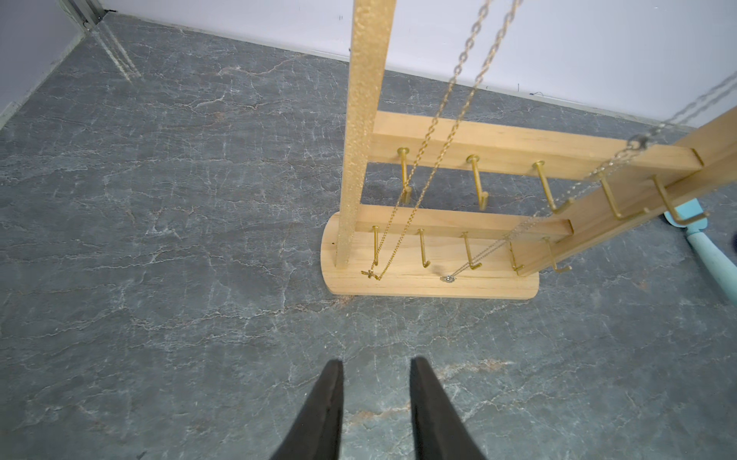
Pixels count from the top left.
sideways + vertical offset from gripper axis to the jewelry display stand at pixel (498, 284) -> Right by 14.3 centimeters, down by 9.9 centimeters.
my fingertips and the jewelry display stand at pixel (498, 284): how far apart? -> 24.4 centimeters.
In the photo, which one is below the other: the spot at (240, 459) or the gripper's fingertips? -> The spot at (240, 459).
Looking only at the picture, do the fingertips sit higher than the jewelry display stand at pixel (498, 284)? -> No.
